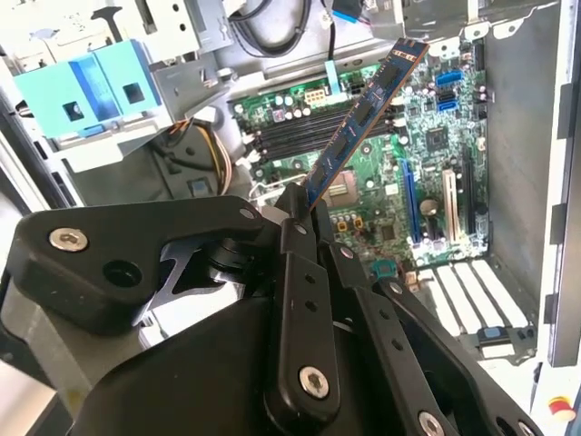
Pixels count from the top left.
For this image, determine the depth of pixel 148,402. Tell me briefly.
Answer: 56 millimeters.
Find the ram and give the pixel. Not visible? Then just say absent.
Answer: 364,119
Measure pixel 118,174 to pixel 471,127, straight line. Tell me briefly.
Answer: I'd say 340 millimeters.
